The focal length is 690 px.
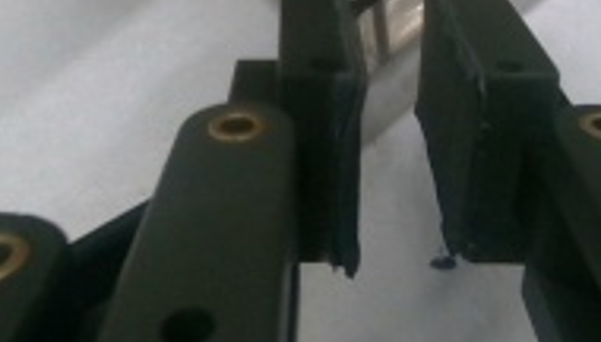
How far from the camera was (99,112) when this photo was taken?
5.09 inches

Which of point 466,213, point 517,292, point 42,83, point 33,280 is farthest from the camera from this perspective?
point 42,83

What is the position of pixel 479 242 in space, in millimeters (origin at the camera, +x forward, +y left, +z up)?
(87, -23, -9)

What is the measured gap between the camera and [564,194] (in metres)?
0.07

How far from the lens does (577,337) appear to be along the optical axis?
0.239ft

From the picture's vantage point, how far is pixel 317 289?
0.11 meters

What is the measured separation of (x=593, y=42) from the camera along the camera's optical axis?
0.12 meters

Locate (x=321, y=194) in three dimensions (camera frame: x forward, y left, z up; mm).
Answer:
(84, -3, -3)

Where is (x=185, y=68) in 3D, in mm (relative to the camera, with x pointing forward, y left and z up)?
(129, 21, 19)

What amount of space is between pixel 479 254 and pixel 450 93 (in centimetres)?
2.1

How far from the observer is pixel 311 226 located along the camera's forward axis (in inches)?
3.38

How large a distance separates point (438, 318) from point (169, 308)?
0.06 m

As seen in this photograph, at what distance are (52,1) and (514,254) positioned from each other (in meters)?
0.10

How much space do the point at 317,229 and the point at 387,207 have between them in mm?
32

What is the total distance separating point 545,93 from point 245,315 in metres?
0.04

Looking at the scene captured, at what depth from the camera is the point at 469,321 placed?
108mm

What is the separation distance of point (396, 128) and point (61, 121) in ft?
0.20

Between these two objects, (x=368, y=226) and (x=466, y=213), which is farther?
(x=368, y=226)

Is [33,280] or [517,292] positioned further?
[517,292]

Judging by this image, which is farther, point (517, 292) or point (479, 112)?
point (517, 292)

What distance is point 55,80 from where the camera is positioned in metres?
0.13

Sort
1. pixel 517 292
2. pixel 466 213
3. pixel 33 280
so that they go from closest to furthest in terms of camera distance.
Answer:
pixel 33 280 → pixel 466 213 → pixel 517 292

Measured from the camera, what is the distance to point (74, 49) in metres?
0.13
